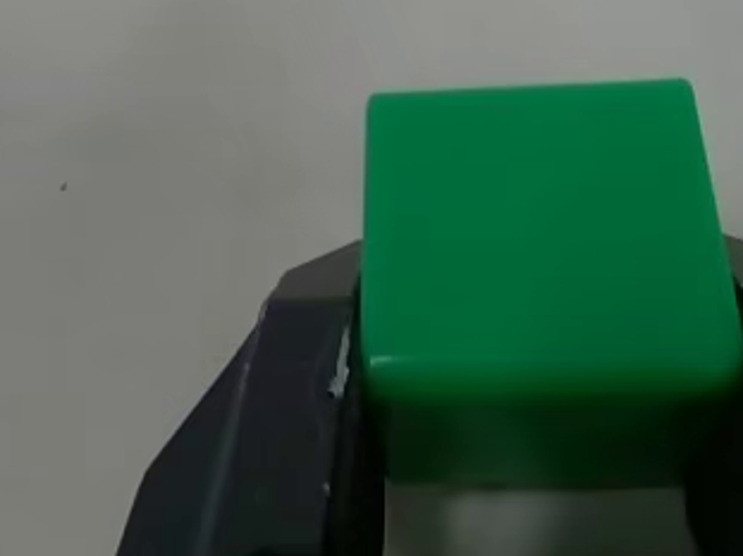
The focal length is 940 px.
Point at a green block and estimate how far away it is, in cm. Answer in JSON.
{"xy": [545, 256], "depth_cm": 7.2}
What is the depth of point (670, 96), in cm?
7.8
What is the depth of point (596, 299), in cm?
7.1
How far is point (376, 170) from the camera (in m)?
0.08
